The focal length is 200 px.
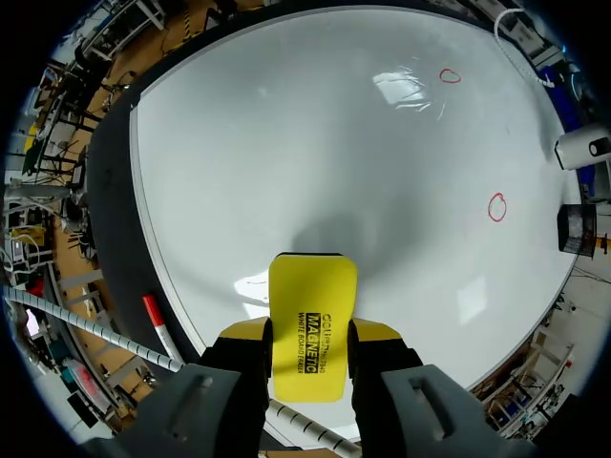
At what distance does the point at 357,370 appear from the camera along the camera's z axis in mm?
67

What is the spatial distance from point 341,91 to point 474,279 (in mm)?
224

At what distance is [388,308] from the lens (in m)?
0.157

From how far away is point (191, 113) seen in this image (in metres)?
0.151

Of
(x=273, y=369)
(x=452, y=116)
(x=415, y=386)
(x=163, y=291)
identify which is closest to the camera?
(x=415, y=386)

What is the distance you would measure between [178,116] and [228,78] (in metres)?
0.067

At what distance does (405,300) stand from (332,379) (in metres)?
0.097

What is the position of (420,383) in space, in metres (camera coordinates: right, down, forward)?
(0.036, 0.049, 0.045)

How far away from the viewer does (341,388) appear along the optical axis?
0.311 ft

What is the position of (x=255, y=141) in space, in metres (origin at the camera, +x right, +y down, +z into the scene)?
(-0.046, -0.077, 0.151)

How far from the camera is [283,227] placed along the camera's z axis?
0.155 metres

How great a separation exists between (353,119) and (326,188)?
0.216ft

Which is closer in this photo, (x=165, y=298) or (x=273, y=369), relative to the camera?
(x=273, y=369)

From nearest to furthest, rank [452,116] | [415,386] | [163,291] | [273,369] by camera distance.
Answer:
1. [415,386]
2. [273,369]
3. [452,116]
4. [163,291]

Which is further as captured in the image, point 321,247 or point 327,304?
point 321,247

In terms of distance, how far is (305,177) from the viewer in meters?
0.152

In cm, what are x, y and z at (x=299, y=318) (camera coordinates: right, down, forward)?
(-0.6, 4.3, 9.5)

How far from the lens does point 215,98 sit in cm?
15.0

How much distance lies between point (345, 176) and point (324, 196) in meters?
0.023

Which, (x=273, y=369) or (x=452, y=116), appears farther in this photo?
(x=452, y=116)

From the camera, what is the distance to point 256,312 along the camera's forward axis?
16.1cm

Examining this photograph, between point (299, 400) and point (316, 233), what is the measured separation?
0.121 meters

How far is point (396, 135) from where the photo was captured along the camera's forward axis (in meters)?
0.146
